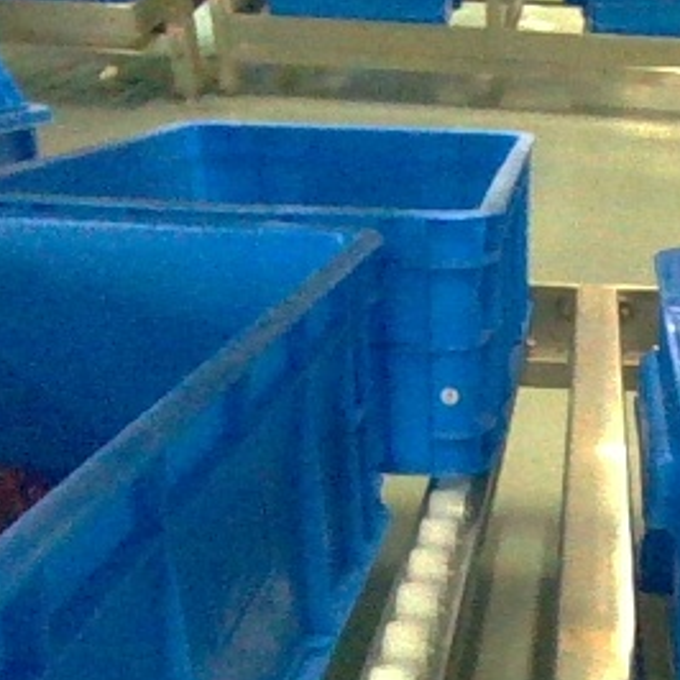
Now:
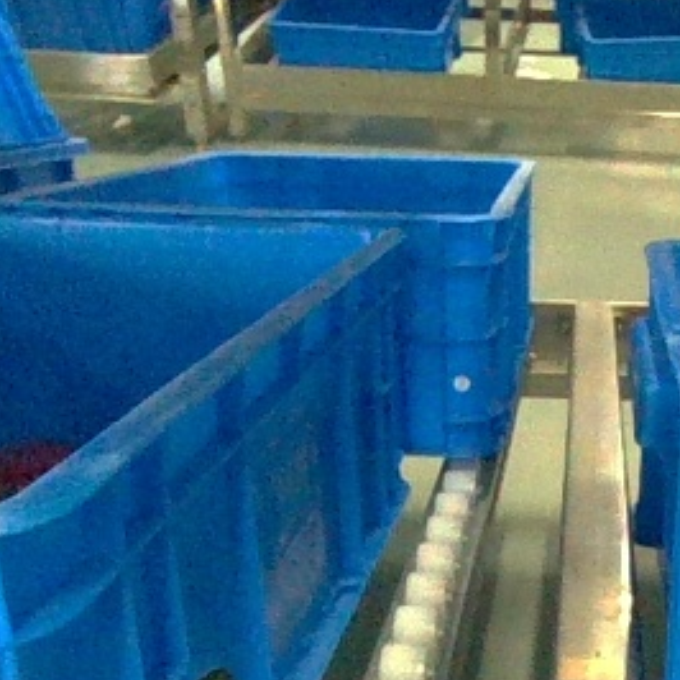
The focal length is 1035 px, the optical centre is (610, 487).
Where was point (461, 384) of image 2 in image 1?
[448, 397]
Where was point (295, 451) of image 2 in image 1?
[244, 516]
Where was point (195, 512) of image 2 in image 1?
[99, 639]
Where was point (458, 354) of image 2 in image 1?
[445, 364]
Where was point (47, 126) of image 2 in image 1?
[3, 92]
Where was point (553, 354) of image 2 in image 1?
[553, 340]
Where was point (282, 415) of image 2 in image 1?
[224, 482]
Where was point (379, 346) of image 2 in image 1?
[353, 367]
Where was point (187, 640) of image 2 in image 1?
out of view
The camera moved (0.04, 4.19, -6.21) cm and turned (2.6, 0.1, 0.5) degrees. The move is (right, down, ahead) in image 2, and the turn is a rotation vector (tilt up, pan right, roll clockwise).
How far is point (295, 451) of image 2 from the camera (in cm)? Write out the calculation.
Same point in image 1: (244, 516)
Lens distortion: small
Corrected for the turn = (244, 516) rotated by (-2.6, -0.1, -0.5) degrees = (242, 566)
Disparity in y = 566 - 451 = 115 px
Pixels from centre = 566 - 487 = 79 px
Depth = (focal length * move down - pixels from centre * move ahead) / disparity = (1035 * 4.19 - 79 * (-6.21)) / 115 = (4336.65 - (-490.59)) / 115 = 4827.24 / 115 = 42.0 cm
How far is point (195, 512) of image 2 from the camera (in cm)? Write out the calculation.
Same point in image 1: (99, 639)
Lens distortion: small
Corrected for the turn = (99, 639) rotated by (-2.6, -0.1, -0.5) degrees = (94, 692)
Disparity in y = 692 - 512 = 180 px
Pixels from centre = 692 - 487 = 205 px
Depth = (focal length * move down - pixels from centre * move ahead) / disparity = (1035 * 4.19 - 205 * (-6.21)) / 180 = (4336.65 - (-1273.05)) / 180 = 5609.7 / 180 = 31.2 cm
